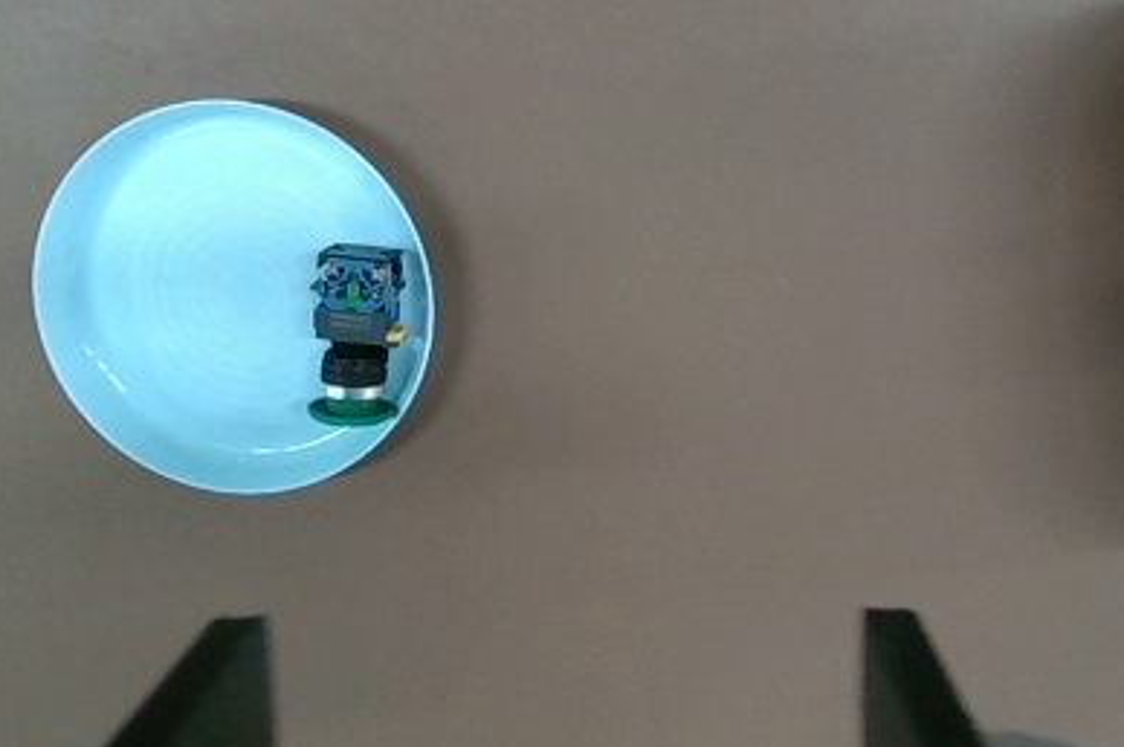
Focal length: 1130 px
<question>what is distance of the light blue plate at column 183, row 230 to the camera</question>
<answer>About 0.523 metres</answer>
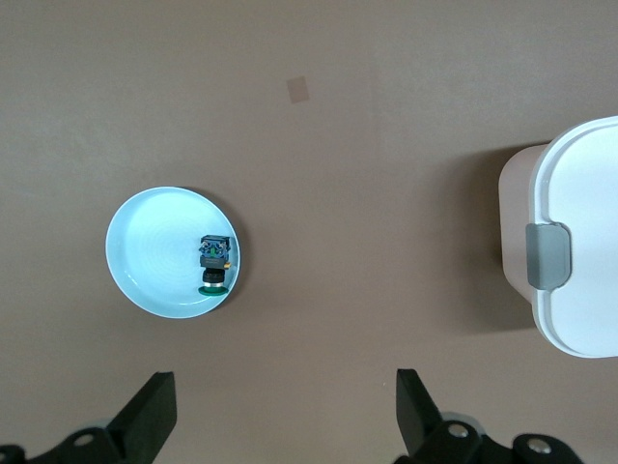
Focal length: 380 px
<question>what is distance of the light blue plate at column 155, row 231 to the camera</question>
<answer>About 0.521 metres</answer>
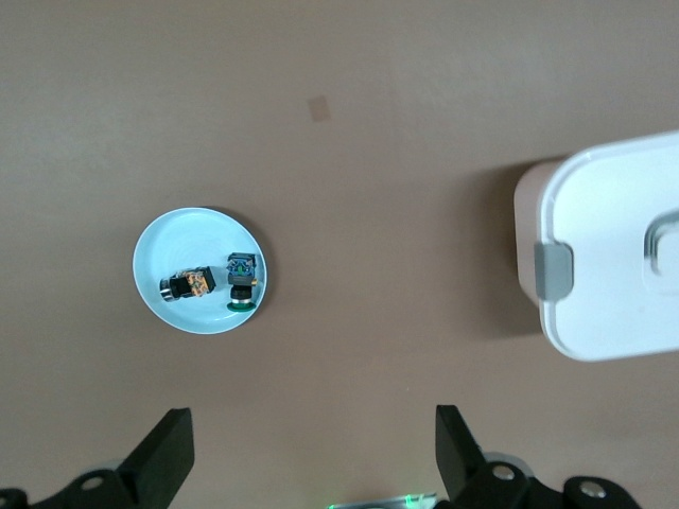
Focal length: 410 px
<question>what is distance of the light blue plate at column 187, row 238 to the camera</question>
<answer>About 0.577 metres</answer>
